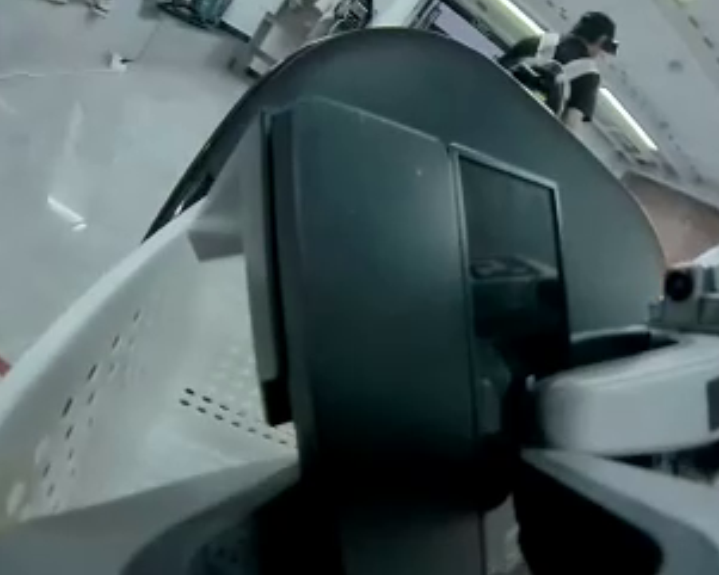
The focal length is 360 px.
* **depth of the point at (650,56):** 266.9 centimeters.
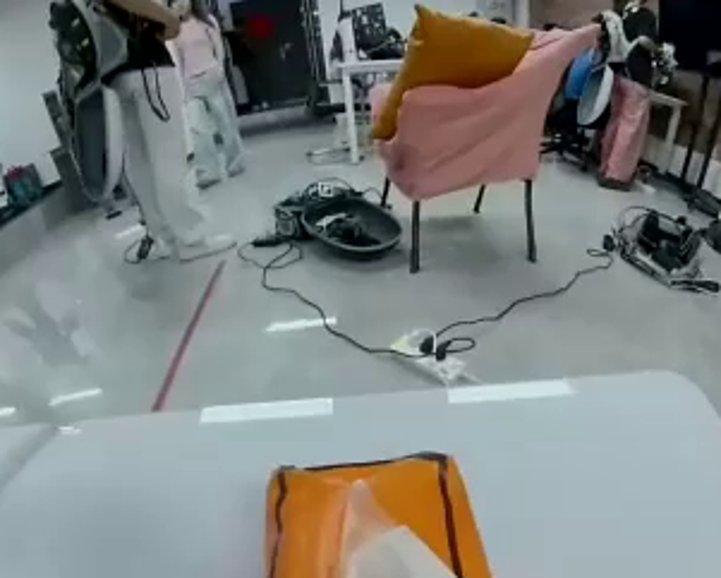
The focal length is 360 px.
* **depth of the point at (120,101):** 122.8 centimeters.
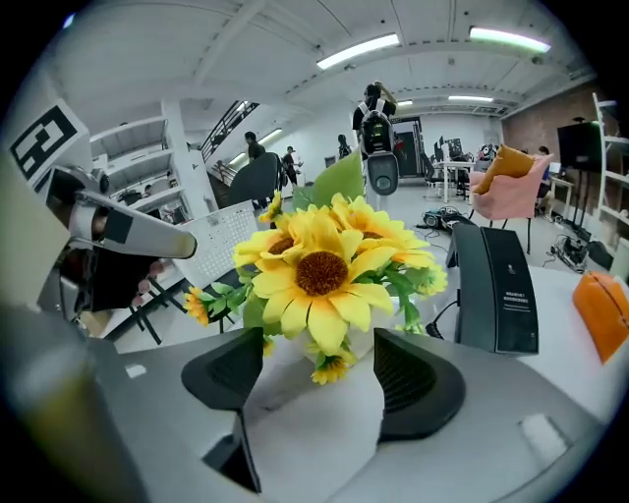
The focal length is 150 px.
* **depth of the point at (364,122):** 109.4 centimeters.
